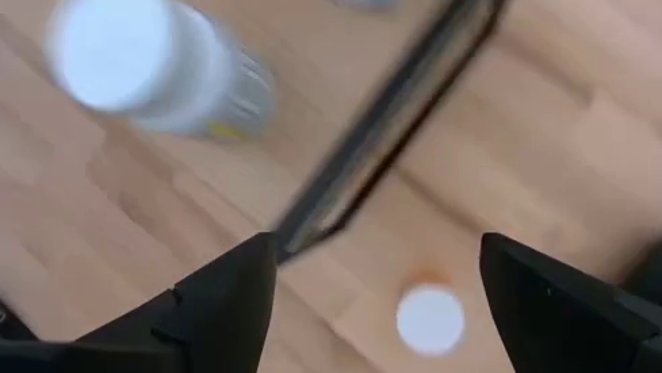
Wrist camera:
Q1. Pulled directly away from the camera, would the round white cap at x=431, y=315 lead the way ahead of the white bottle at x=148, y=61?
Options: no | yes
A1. yes

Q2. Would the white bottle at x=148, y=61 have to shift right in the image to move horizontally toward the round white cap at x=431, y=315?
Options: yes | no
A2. yes

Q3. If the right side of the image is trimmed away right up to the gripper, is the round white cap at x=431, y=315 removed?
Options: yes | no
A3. yes

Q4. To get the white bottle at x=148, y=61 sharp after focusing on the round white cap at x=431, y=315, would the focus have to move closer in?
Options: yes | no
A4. yes

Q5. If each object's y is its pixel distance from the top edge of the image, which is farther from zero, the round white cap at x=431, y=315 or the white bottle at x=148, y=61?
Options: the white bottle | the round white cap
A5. the round white cap

